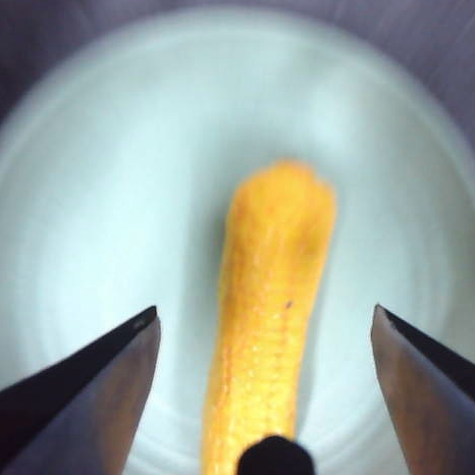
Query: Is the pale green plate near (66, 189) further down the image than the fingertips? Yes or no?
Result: No.
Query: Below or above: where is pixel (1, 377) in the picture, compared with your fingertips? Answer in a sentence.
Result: In the picture, pixel (1, 377) is below the fingertips.
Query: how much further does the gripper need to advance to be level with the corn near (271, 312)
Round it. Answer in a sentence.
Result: For the fingertips to be even with the corn near (271, 312), the arm must advance 0.02 meters.
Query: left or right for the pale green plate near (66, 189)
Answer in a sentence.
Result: Relative to the end effector, the pale green plate near (66, 189) falls on the left.
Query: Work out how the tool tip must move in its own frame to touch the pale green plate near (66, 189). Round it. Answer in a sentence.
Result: In the end effector's own frame, reaching the pale green plate near (66, 189) takes a move of 0.08 meters to the left, 0.02 meters up and 0.06 meters forward.
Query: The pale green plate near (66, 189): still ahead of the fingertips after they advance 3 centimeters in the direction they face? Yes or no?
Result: Yes.
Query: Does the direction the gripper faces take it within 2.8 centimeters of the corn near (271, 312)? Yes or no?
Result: Yes.
